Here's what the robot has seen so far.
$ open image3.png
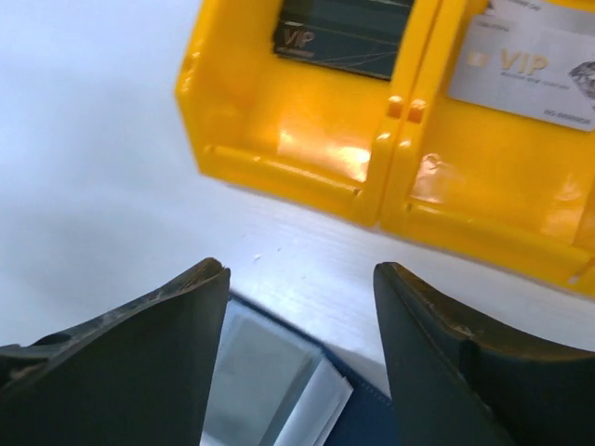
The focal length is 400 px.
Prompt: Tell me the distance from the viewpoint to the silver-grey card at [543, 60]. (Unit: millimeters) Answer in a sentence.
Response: The distance between the lens and the silver-grey card at [543, 60] is 235 millimeters.

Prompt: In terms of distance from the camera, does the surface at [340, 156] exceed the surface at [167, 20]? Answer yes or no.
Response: no

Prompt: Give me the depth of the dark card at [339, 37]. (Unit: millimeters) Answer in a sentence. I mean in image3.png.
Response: The dark card at [339, 37] has a depth from the camera of 260 millimeters.

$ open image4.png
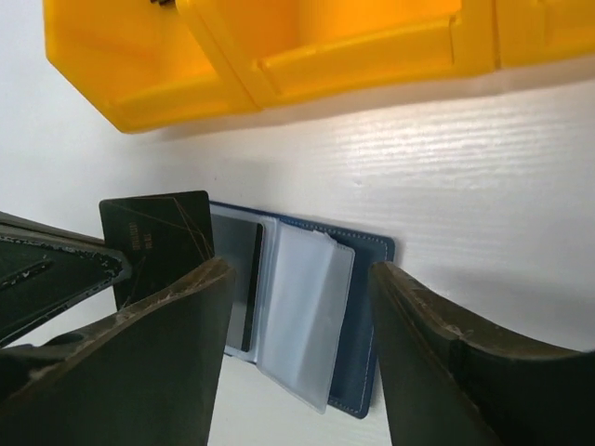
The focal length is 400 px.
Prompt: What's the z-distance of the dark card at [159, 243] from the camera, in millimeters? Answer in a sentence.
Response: Looking through the camera, the dark card at [159, 243] is about 216 millimeters away.

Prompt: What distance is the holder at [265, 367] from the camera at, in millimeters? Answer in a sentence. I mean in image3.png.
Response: From where the picture was taken, the holder at [265, 367] is about 273 millimeters away.

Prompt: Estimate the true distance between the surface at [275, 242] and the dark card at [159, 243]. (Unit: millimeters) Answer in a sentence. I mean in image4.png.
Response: The direct distance between the surface at [275, 242] and the dark card at [159, 243] works out to 69 millimeters.

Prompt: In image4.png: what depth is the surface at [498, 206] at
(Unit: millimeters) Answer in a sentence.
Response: The picture puts the surface at [498, 206] at a depth of 191 millimeters.

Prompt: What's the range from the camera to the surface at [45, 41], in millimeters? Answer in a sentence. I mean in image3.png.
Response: Along the camera's viewing axis, the surface at [45, 41] is 339 millimeters out.

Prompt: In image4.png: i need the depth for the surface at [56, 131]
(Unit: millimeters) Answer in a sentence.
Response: Looking through the camera, the surface at [56, 131] is about 378 millimeters away.

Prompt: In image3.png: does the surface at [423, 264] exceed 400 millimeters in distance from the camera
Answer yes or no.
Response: no

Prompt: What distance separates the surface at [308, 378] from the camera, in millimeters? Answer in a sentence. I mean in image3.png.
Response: The estimated depth of the surface at [308, 378] from the camera is 264 millimeters.

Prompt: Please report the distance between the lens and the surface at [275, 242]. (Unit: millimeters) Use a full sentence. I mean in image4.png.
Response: The distance between the camera and the surface at [275, 242] comes out to 248 millimeters.

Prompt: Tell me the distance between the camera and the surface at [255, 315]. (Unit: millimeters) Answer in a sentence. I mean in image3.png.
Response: The surface at [255, 315] appears at a camera distance of 280 millimeters.

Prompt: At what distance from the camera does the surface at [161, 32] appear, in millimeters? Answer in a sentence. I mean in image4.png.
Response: In camera coordinates, the surface at [161, 32] has a depth of 293 millimeters.

